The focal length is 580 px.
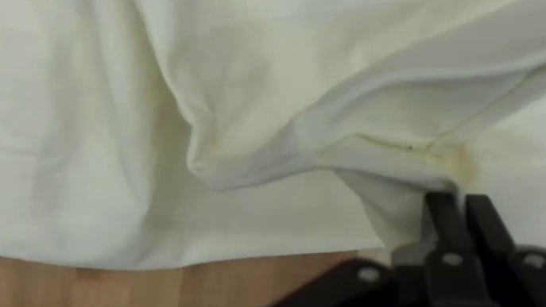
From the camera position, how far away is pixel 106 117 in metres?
0.29

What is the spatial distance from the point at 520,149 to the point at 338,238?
0.567ft

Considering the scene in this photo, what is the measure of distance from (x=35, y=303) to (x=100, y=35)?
139 mm

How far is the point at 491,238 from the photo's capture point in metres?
0.13

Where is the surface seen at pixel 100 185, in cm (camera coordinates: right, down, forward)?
(-8.1, 1.5, 29.2)

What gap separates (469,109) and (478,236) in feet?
0.18

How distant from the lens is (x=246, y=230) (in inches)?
12.71

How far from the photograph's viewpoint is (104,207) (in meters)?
0.29

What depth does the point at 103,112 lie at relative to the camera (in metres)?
0.29

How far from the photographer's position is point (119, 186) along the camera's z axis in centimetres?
29.3

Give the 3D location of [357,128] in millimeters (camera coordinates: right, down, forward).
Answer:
(26, -8, 178)

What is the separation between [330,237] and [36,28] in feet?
0.59

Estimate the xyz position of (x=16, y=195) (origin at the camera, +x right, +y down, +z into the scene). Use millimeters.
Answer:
(-116, 20, 287)

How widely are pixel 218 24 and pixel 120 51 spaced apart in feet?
0.16

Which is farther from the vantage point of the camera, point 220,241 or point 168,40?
point 220,241

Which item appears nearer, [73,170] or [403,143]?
[403,143]

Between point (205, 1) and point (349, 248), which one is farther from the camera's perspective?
point (349, 248)

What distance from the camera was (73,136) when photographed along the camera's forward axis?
0.28 m

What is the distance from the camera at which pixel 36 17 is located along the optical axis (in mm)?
269

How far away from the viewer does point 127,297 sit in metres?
0.32

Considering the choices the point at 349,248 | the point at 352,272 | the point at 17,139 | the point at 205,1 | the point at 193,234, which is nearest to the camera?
the point at 352,272

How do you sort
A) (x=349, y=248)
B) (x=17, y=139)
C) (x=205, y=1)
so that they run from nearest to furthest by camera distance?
(x=205, y=1), (x=17, y=139), (x=349, y=248)

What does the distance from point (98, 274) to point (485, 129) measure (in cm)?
21.7
